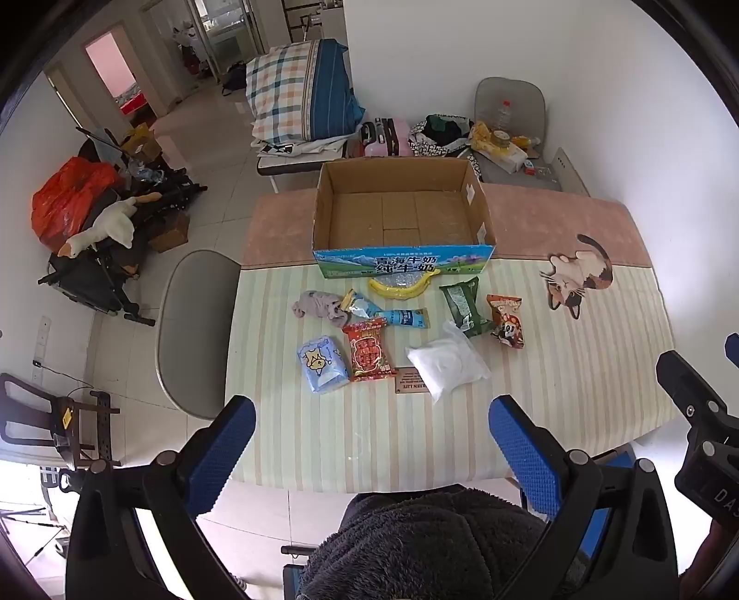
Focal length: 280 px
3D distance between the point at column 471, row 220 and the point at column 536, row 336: 0.295m
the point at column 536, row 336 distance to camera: 0.532m
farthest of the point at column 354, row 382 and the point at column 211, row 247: The point at column 211, row 247
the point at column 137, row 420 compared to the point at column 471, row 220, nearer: The point at column 471, row 220
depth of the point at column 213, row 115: 2.294m
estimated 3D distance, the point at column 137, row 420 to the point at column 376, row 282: 1.723m
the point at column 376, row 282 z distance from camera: 0.556m
